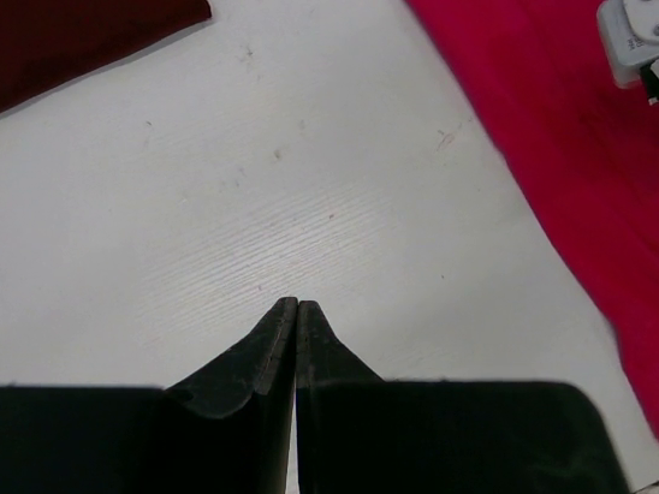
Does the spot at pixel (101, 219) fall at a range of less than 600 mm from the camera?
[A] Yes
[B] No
A
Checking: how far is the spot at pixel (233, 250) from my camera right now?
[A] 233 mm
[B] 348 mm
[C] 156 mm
B
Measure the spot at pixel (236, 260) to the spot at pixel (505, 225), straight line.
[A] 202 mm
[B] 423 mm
A
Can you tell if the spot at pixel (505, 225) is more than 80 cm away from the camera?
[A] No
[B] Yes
A
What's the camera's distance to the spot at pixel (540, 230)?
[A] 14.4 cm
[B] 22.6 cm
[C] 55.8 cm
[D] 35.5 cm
D
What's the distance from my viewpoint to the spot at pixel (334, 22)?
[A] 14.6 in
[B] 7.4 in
A
